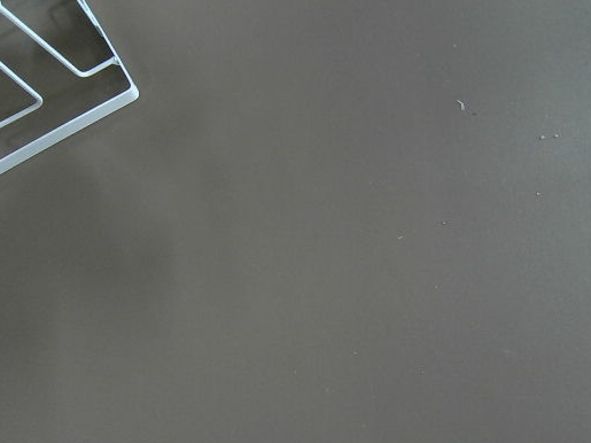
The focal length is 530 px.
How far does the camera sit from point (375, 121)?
36.6cm

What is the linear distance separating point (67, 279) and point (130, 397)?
0.09 metres

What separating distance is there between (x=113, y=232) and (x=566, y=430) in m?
0.31

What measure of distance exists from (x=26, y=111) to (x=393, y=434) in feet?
1.04

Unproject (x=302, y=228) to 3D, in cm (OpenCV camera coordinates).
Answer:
(0.5, 0.5, 35.2)

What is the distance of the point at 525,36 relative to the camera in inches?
14.88

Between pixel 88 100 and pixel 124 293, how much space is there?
0.439 ft

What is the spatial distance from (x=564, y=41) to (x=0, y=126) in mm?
397

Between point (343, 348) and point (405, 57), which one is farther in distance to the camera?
point (405, 57)

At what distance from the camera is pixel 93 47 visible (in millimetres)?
375

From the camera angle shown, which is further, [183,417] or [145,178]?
[145,178]

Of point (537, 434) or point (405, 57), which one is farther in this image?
point (405, 57)

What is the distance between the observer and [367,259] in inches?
13.71

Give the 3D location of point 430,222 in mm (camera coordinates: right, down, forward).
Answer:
(90, 0, 353)

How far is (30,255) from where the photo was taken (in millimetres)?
350

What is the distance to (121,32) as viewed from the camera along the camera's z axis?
37.9 centimetres

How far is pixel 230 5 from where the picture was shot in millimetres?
383

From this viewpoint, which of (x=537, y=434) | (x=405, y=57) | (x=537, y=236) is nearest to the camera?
(x=537, y=434)

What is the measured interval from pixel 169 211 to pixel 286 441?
0.16 meters

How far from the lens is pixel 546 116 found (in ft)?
1.20

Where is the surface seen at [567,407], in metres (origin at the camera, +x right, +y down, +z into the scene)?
(0.171, 0.117, 0.330)

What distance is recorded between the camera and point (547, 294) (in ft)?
1.13

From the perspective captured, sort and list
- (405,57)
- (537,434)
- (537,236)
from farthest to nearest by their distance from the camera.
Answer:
(405,57)
(537,236)
(537,434)
